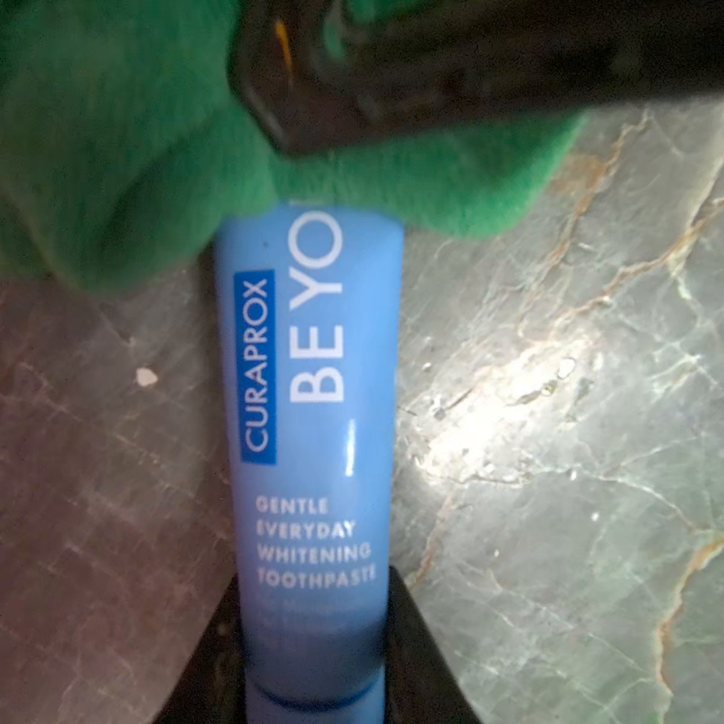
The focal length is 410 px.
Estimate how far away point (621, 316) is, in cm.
9.2
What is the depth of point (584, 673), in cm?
10.1
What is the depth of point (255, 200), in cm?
7.0
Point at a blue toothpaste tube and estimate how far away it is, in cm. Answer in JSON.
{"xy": [313, 388], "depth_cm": 7.1}
